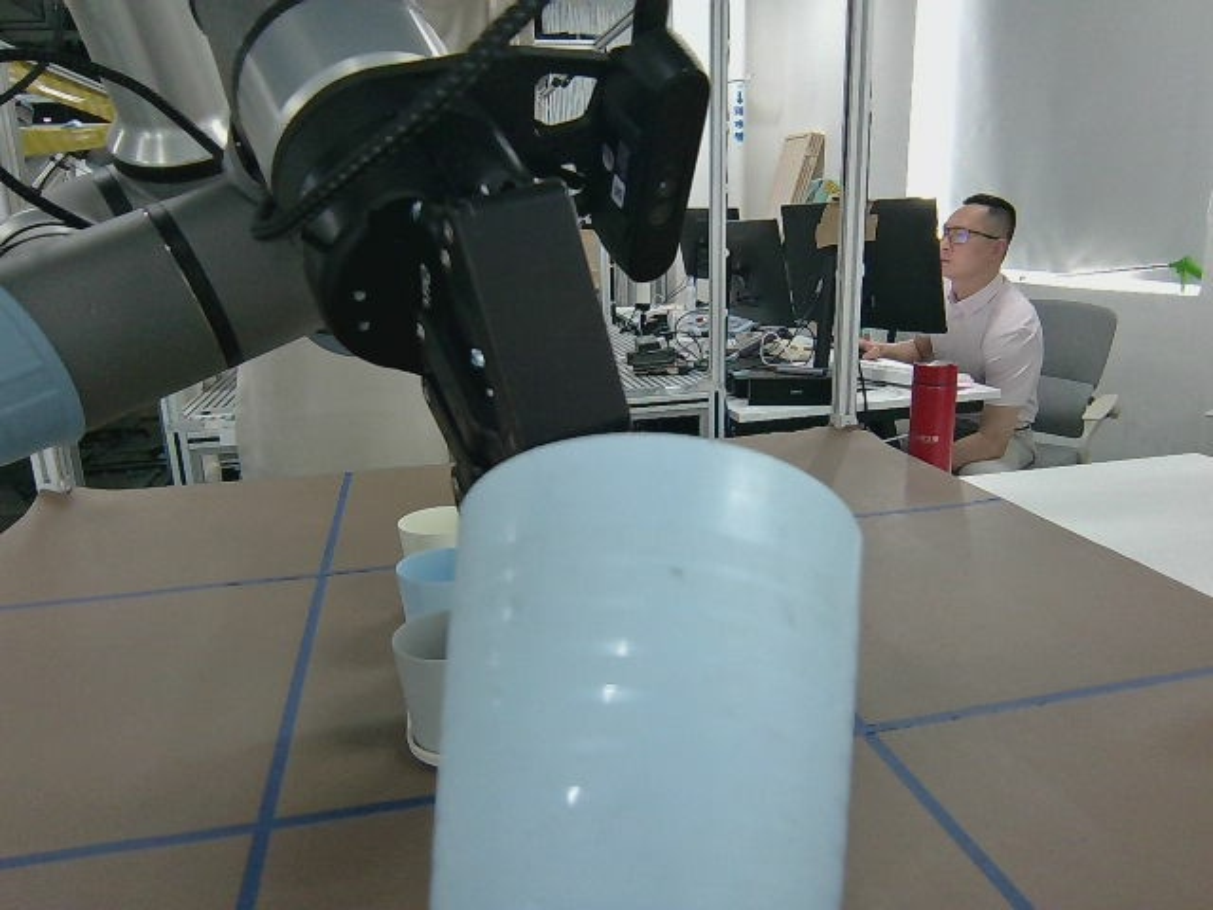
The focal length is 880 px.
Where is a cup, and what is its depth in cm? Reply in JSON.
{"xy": [654, 620], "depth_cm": 14.2}
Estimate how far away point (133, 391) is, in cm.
33.4
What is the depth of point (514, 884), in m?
0.136
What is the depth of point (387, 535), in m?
1.027
